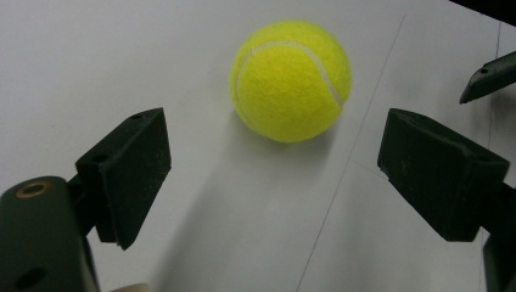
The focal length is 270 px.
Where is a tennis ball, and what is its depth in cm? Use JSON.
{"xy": [291, 71], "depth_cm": 12.1}
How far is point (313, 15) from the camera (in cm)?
24.2
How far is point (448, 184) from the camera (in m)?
0.07
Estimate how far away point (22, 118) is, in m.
0.15
